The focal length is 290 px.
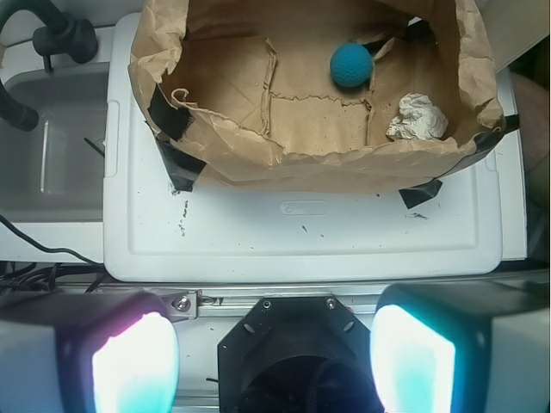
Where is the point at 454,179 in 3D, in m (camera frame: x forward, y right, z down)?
(0.285, 0.199, -0.033)

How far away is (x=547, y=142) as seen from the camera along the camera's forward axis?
11.32 inches

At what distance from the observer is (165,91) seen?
164 millimetres

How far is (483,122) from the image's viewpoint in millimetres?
171

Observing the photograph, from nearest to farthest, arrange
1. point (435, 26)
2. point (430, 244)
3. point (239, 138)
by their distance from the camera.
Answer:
point (239, 138) → point (435, 26) → point (430, 244)

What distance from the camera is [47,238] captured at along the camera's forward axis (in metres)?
0.308

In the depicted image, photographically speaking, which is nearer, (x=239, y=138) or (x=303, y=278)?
(x=239, y=138)

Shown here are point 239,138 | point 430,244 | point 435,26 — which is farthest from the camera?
point 430,244

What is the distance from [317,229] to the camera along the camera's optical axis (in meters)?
0.283

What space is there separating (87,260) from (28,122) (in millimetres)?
150

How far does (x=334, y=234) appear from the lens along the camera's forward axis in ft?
0.926

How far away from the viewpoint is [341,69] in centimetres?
26.3

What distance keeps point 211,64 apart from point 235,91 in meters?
0.039

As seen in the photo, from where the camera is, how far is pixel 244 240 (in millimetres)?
283

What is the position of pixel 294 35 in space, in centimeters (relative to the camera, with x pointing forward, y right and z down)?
(29.2, 3.4, -18.5)

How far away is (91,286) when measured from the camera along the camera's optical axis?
0.979ft

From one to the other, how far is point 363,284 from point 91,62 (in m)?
0.393

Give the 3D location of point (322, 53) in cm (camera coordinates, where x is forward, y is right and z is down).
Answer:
(29.4, 6.4, -16.6)

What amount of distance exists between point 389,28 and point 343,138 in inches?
4.68

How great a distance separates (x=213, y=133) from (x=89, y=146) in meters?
0.306

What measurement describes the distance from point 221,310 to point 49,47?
342 millimetres

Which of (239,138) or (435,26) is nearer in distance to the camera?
(239,138)
